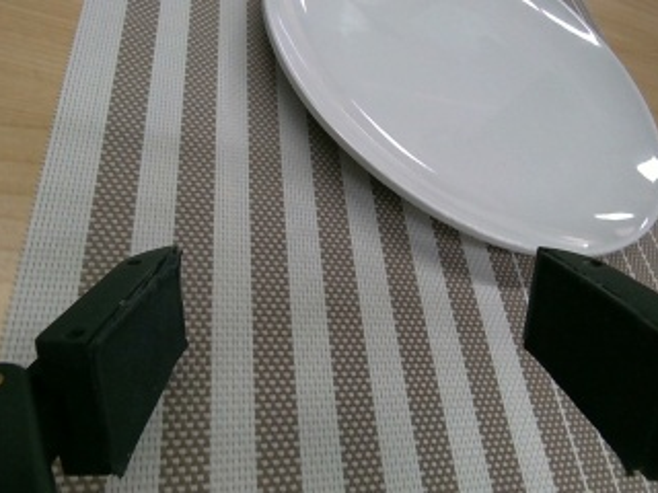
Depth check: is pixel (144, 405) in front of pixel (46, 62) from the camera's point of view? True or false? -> true
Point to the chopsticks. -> I can't see the chopsticks here.
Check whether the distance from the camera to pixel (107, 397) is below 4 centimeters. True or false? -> false
